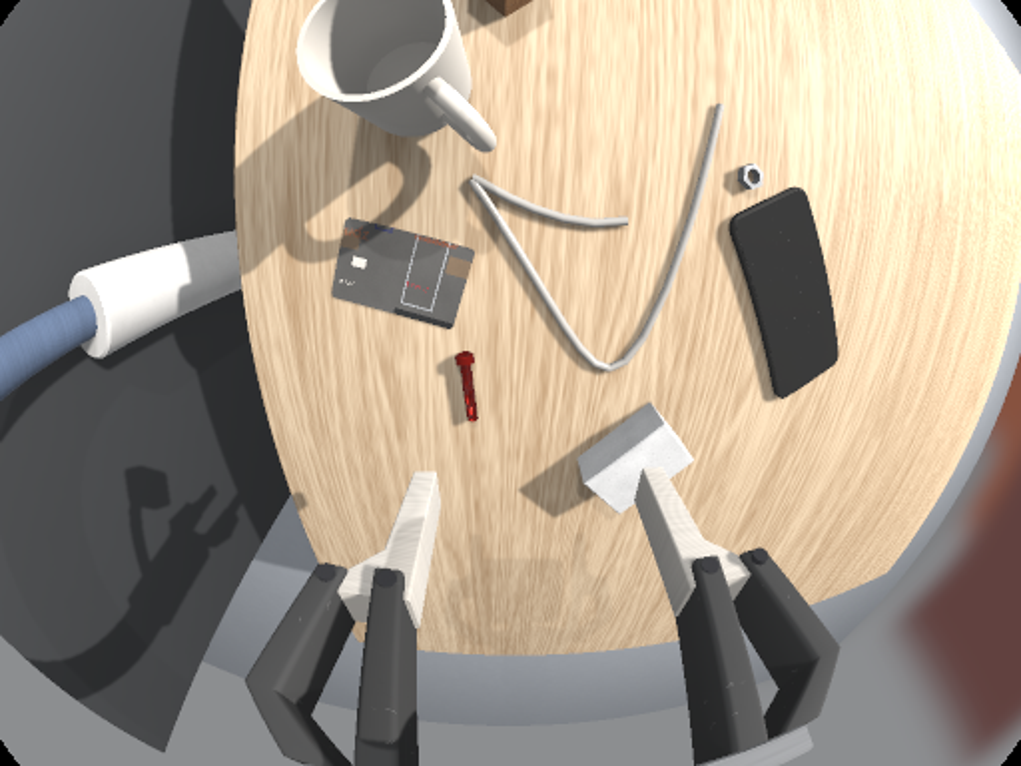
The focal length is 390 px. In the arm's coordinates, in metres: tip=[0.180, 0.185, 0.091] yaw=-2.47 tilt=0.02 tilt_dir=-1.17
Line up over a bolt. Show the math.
Bolt: pixel (467, 383)
Going straight down, the gripper lands at: (521, 334)
Offset right in the image ≈ -0.036 m
Offset up in the image ≈ -0.030 m
Image right, in the arm's axes = (cos(yaw), sin(yaw)) = (cos(-2.47), sin(-2.47)) = (-0.783, -0.622)
Image up, in the arm's axes = (-sin(yaw), cos(yaw)) = (0.622, -0.783)
Move = offset right · image right + offset up · image up = -0.036 · (-0.783, -0.622) + (-0.030) · (0.622, -0.783) = (0.010, 0.046) m
Target = tip + move = (0.180, 0.185) + (0.010, 0.046) = (0.190, 0.231) m
Distance to move = √(0.010² + 0.046²) = 0.047 m
Lined up to begin with (within 0.02 m)? 0.047 ≥ 0.02, so no
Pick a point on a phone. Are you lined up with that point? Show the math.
Phone: pixel (788, 288)
Going straight down, the gripper lands at: (521, 334)
Offset right in the image ≈ 0.196 m
Offset up in the image ≈ 0.045 m
Image right, in the arm's axes = (cos(yaw), sin(yaw)) = (cos(-2.47), sin(-2.47)) = (-0.783, -0.622)
Image up, in the arm's axes = (-sin(yaw), cos(yaw)) = (0.622, -0.783)
Move = offset right · image right + offset up · image up = 0.196 · (-0.783, -0.622) + 0.045 · (0.622, -0.783) = (-0.125, -0.157) m
Target = tip + move = (0.180, 0.185) + (-0.125, -0.157) = (0.055, 0.028) m
Distance to move = √((-0.125)² + (-0.157)²) = 0.201 m
Lined up (within 0.02 m)? 0.201 ≥ 0.02, so no
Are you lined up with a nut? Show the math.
Nut: pixel (754, 172)
Going straight down, the gripper lands at: (521, 334)
Offset right in the image ≈ 0.155 m
Offset up in the image ≈ 0.122 m
Image right, in the arm's axes = (cos(yaw), sin(yaw)) = (cos(-2.47), sin(-2.47)) = (-0.783, -0.622)
Image up, in the arm's axes = (-sin(yaw), cos(yaw)) = (0.622, -0.783)
Move = offset right · image right + offset up · image up = 0.155 · (-0.783, -0.622) + 0.122 · (0.622, -0.783) = (-0.045, -0.192) m
Target = tip + move = (0.180, 0.185) + (-0.045, -0.192) = (0.135, -0.007) m
Distance to move = √((-0.045)² + (-0.192)²) = 0.197 m
Lined up (within 0.02 m)? 0.197 ≥ 0.02, so no
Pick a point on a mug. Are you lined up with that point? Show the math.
Mug: pixel (385, 56)
Going straight down, the gripper lands at: (521, 334)
Offset right in the image ≈ -0.082 m
Offset up in the image ≈ 0.185 m
Image right, in the arm's axes = (cos(yaw), sin(yaw)) = (cos(-2.47), sin(-2.47)) = (-0.783, -0.622)
Image up, in the arm's axes = (-sin(yaw), cos(yaw)) = (0.622, -0.783)
Move = offset right · image right + offset up · image up = -0.082 · (-0.783, -0.622) + 0.185 · (0.622, -0.783) = (0.179, -0.094) m
Target = tip + move = (0.180, 0.185) + (0.179, -0.094) = (0.359, 0.091) m
Distance to move = √(0.179² + (-0.094)²) = 0.202 m
Lined up (within 0.02 m)? 0.202 ≥ 0.02, so no
